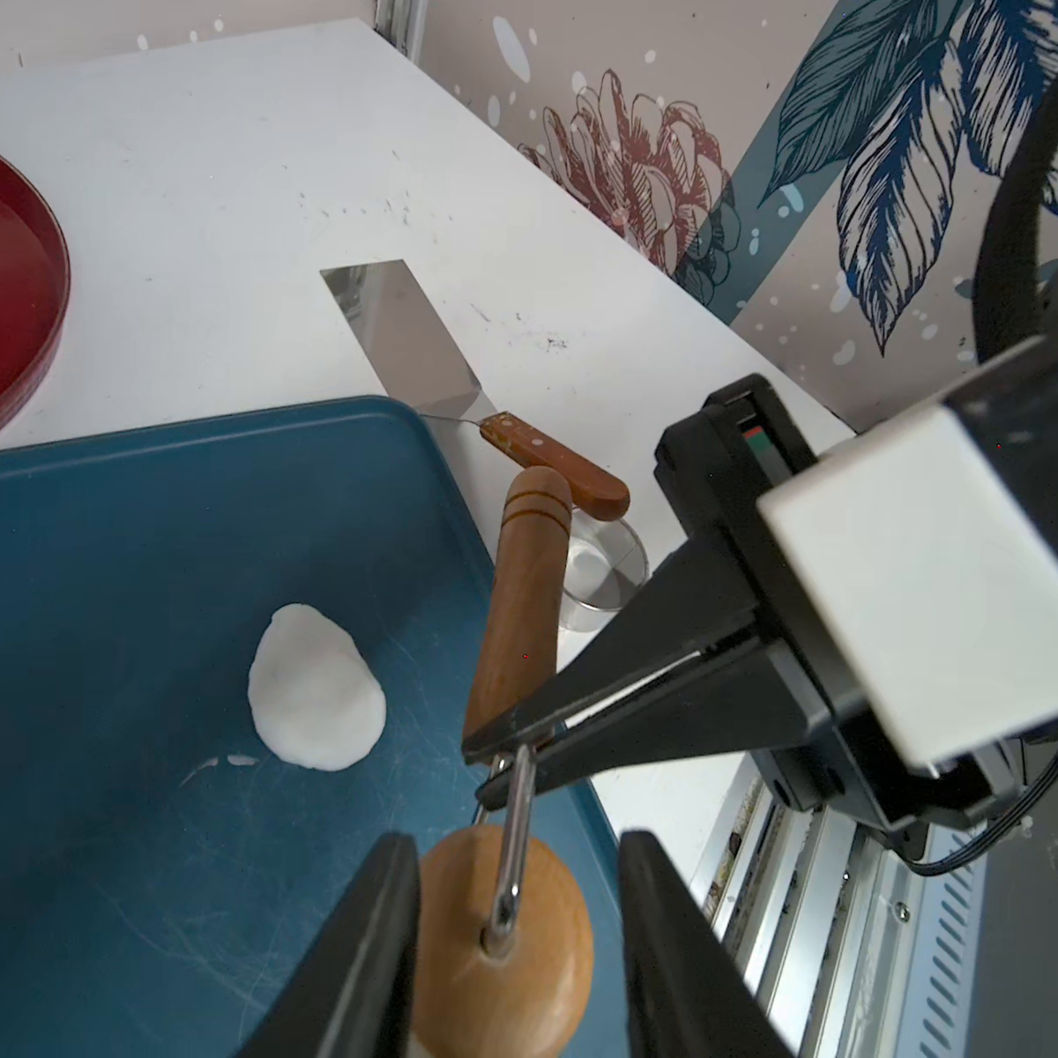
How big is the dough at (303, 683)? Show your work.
Actual size ≈ 7.6 cm
Edges: (268, 626), (352, 764)
Size in the image = √((352 - 268)² + (764 - 626)²) = 162 px
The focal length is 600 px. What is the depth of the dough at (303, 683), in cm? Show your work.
Distance from the camera = focal length × actual size / size in the image = 600 × 7.6 / 162 = 28.1 cm
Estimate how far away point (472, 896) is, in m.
0.106
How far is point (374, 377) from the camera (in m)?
0.422
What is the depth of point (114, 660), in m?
0.281
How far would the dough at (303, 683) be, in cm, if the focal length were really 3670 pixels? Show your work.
Distance from the camera = focal length × actual size / size in the image = 3670 × 7.6 / 162 = 172.2 cm
